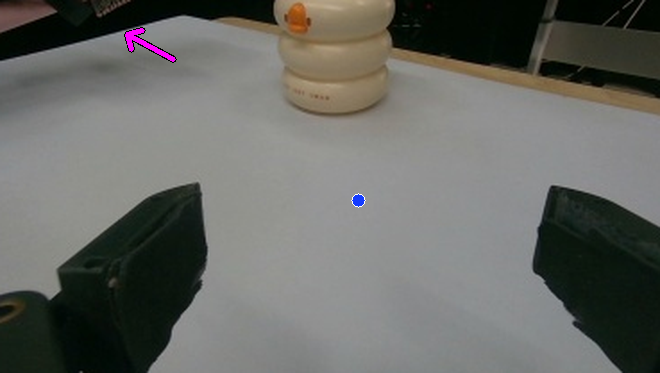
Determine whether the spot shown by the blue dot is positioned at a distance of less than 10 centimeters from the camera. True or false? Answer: false
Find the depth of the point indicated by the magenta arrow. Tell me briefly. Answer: 58.0 centimeters from the camera.
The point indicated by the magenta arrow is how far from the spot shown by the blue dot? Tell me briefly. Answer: Close to 51.8 centimeters.
